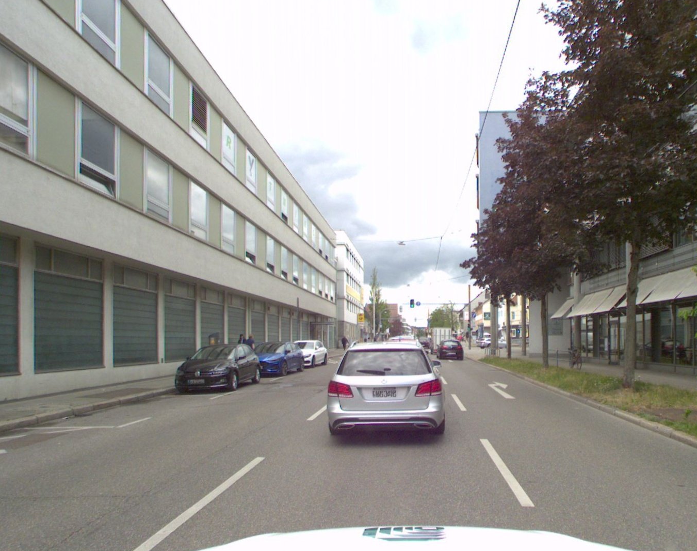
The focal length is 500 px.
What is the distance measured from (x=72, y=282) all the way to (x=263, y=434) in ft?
33.2

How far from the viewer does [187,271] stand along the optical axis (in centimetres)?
2061

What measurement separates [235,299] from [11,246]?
1514 centimetres

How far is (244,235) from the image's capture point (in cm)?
2797

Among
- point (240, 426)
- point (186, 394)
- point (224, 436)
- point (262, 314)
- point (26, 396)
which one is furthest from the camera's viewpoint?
point (262, 314)

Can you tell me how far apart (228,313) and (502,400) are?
18554 millimetres

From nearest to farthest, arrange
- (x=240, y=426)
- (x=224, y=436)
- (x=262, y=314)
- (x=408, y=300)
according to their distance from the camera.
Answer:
(x=224, y=436), (x=240, y=426), (x=262, y=314), (x=408, y=300)

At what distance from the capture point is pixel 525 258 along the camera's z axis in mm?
19777

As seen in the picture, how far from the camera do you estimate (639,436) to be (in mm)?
7320

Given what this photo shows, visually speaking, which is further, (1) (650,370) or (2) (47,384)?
(1) (650,370)

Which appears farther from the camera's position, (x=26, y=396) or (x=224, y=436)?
(x=26, y=396)

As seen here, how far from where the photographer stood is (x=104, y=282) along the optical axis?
16905mm

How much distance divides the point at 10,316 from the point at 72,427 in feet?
16.6

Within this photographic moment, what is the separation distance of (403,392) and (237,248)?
2115 centimetres

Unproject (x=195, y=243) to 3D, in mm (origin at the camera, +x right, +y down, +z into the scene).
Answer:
(-6136, -1186, 21492)

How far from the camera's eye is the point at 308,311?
45.3 m

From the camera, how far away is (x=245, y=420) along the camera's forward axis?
376 inches

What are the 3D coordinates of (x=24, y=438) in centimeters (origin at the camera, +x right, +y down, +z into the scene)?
(-531, 270, 858)

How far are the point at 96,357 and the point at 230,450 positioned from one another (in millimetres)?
11316

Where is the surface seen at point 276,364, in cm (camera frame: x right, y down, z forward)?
(-287, 366, 2054)

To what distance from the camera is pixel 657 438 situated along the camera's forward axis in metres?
7.09

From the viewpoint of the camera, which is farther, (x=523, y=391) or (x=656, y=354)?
(x=656, y=354)

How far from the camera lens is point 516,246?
73.0 ft
